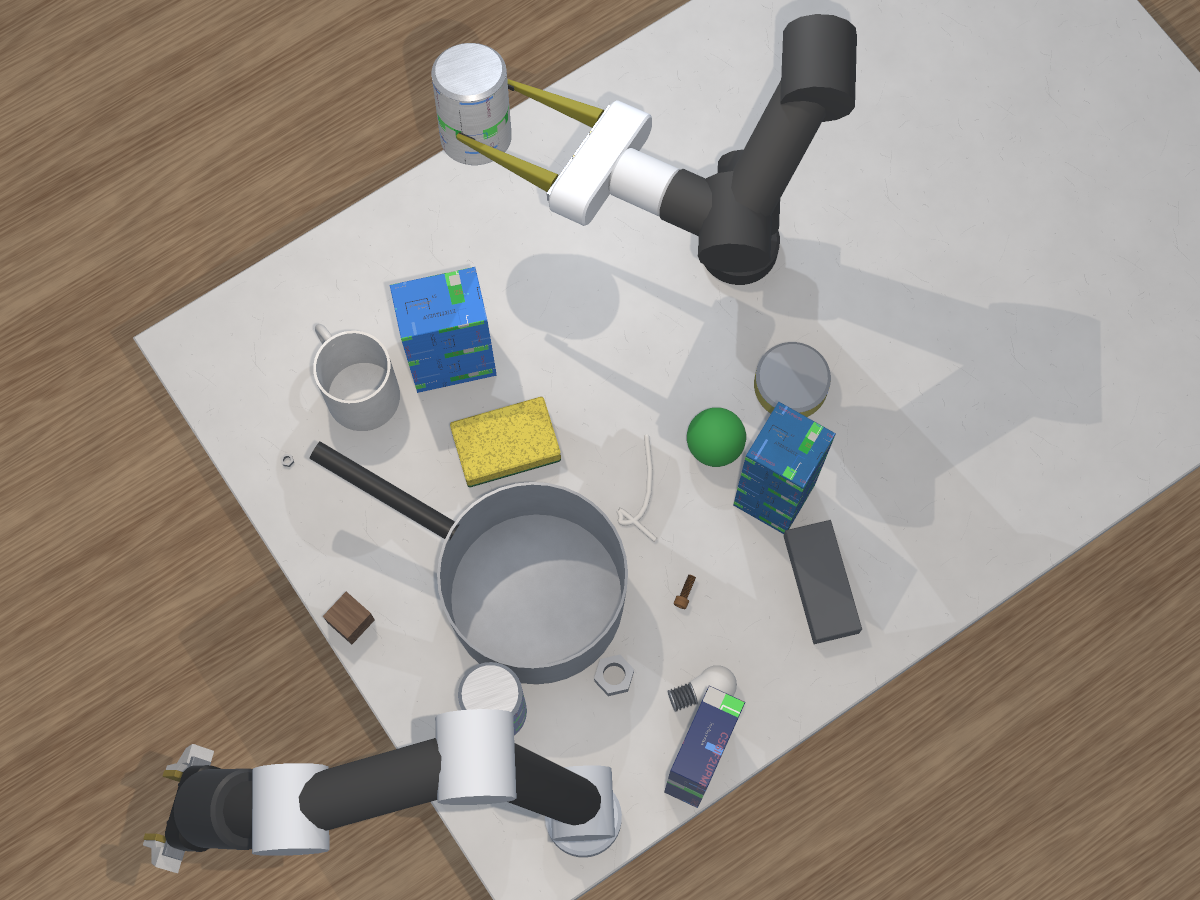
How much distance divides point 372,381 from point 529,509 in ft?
0.796

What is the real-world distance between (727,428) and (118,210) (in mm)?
1371

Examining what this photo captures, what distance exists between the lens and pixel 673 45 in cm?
220.8

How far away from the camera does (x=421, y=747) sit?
142.4 cm

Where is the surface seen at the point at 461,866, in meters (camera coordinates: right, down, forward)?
(-0.201, 0.606, 2.634)

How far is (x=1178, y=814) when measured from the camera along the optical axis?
8.707ft

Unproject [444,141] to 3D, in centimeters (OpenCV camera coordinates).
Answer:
(-15.9, -31.5, 185.0)

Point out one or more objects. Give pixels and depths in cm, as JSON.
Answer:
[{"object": "bolt", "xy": [685, 593], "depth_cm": 199.5}]

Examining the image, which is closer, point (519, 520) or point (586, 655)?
point (586, 655)

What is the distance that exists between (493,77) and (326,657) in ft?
3.947

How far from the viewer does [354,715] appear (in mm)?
2699

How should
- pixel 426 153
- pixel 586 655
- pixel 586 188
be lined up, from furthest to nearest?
pixel 426 153
pixel 586 655
pixel 586 188

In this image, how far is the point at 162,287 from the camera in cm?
290.1

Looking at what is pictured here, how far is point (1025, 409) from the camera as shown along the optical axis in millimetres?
2070

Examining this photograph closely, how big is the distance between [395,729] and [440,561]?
20.4 centimetres

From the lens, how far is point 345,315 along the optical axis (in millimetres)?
2105

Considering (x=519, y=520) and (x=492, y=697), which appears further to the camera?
(x=519, y=520)

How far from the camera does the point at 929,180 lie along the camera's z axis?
7.067 feet
